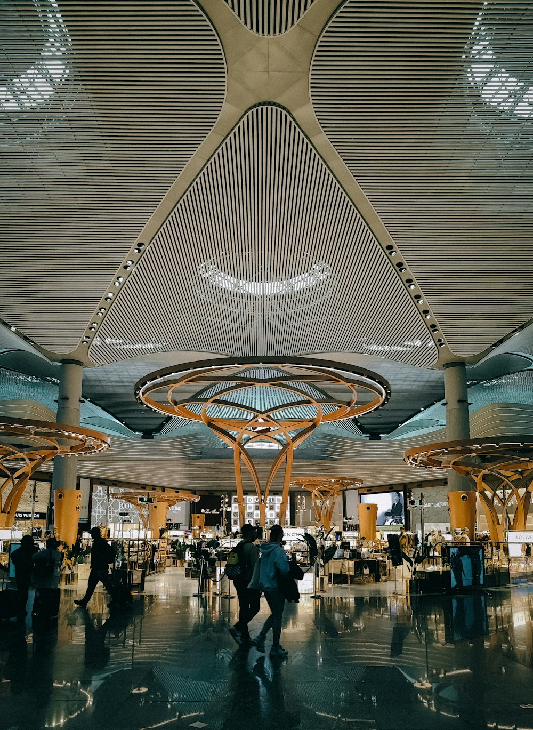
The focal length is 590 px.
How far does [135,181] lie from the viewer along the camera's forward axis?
1489 cm

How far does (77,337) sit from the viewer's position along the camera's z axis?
22.9m

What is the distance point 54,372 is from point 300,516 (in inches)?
915

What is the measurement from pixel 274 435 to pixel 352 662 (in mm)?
40081

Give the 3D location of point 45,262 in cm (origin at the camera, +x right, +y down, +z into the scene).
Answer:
(-667, -310, 1789)

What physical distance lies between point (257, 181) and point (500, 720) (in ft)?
44.6

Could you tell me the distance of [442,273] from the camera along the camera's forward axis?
725 inches

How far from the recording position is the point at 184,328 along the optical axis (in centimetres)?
2356

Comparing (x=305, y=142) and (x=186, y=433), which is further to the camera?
(x=186, y=433)

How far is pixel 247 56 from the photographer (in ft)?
39.2

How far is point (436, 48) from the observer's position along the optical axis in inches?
447

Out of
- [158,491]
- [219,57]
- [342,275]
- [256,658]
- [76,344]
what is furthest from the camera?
[158,491]

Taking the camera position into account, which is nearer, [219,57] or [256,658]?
[256,658]

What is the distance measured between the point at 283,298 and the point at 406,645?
15.3m

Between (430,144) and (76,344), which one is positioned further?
(76,344)

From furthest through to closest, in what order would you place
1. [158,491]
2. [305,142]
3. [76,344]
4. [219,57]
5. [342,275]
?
[158,491] > [76,344] > [342,275] > [305,142] > [219,57]

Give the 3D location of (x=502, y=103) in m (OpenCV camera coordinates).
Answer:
(4.90, -5.43, 12.34)

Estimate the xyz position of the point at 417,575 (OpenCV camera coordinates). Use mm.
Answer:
(3474, 4846, 13711)

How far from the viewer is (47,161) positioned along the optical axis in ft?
45.8

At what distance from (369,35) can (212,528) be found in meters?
28.1

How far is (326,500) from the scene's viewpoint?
42125mm

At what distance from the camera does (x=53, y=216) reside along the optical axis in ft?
52.0

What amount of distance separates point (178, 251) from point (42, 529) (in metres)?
11.2
